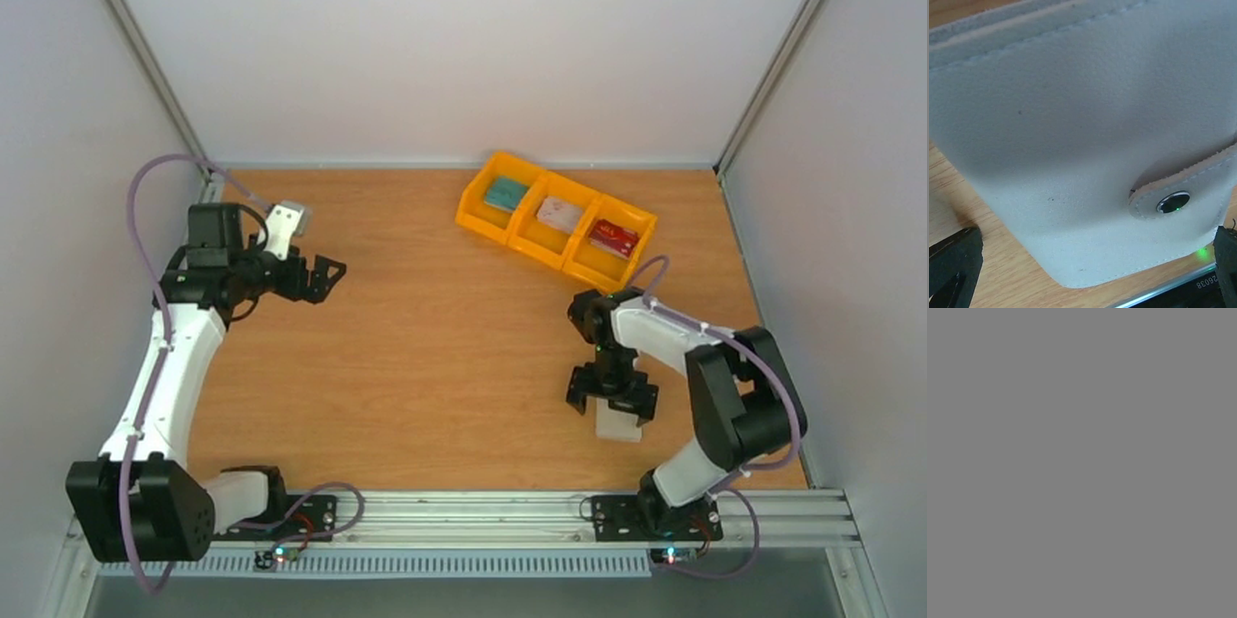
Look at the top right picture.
Q: What's the spatial distance between the card holder at (x=1085, y=142) and pixel (x=980, y=249), in inches? Return JSON.
A: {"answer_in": 2.7}
Q: At what distance from the camera does the card holder at (x=1085, y=142) appear, in inches? Return JSON.
A: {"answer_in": 2.3}
Q: Let me know whether pixel (x=1076, y=217) is farther from the camera than 5 inches. Return JSON.
A: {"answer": false}
Q: Is pixel (x=980, y=249) less than 9.1 inches away from where the picture was taken? Return JSON.
A: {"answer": true}
Q: Tell me if pixel (x=1085, y=278) is nearer to the camera than 2 inches. Return JSON.
A: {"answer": false}
Q: Pixel (x=1015, y=193) and pixel (x=1225, y=203): which of them is farther from the lens? Return JSON.
A: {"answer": "pixel (x=1225, y=203)"}
